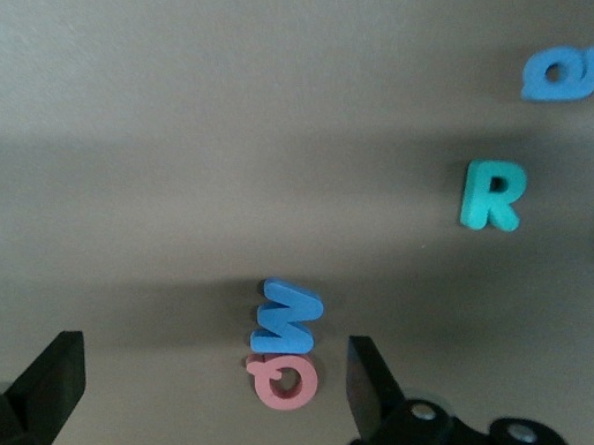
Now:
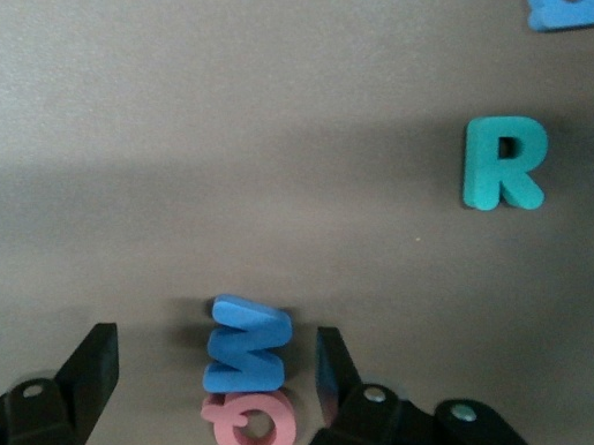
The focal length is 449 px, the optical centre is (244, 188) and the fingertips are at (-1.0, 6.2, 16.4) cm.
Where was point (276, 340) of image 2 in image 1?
[310, 315]
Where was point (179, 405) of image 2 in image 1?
[218, 353]
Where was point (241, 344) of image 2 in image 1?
[283, 316]
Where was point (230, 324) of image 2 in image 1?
[277, 301]
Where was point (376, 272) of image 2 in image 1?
[389, 269]
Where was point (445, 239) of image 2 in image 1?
[445, 248]
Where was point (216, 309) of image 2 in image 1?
[267, 289]
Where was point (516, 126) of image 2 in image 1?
[505, 169]
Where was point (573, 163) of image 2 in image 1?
[542, 199]
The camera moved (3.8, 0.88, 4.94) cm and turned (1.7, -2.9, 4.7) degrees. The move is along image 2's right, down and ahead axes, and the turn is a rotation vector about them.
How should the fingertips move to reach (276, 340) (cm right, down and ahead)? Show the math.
In image 1: (310, 315)
Lens distortion: small
Without the rotation = (310, 315) rotated by (-1.7, 2.9, -4.7) degrees = (345, 324)
Disparity in x = 345 − 276 = 69 px
Pixels from centre = 345 − 244 = 101 px
Depth = (focal length × move right − pixels from centre × move ahead) / disparity = (449 × 3.8 − 101 × 4.94) / 69 = (1706.2 − 498.94) / 69 = 1207.26 / 69 = 17.5 cm
Right of the camera = (x − centre x) × depth / focal length = (276 − 244) × 17.5 / 449 = 1.2 cm
Down from the camera = (y − centre y) × depth / focal length = (340 − 188) × 17.5 / 449 = 5.9 cm
Offset = (right, down, depth) − fingertips = (1.2, 5.9, 17.5) − (-1.0, 6.2, 16.4) = (2.2, -0.3, 1.1) cm
If I closed now, would that point be between the fingertips? maybe
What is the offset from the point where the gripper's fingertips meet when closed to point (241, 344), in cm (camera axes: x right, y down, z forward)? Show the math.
In image 1: (283, 316)
Lens distortion: small
Without the rotation = (283, 316) rotated by (-1.7, 2.9, -4.7) degrees = (318, 327)
Disparity in x = 318 − 241 = 77 px
Pixels from centre = 318 − 244 = 74 px
Depth = (focal length × move right − pixels from centre × move ahead) / disparity = (449 × 3.8 − 74 × 4.94) / 77 = (1706.2 − 365.56) / 77 = 1340.64 / 77 = 17.4 cm
Right of the camera = (x − centre x) × depth / focal length = (241 − 244) × 17.4 / 449 = -0.1 cm
Down from the camera = (y − centre y) × depth / focal length = (344 − 188) × 17.4 / 449 = 6.0 cm
Offset = (right, down, depth) − fingertips = (-0.1, 6.0, 17.4) − (-1.0, 6.2, 16.4) = (0.9, -0.2, 1.0) cm
If I closed now, would that point be between the fingertips? maybe
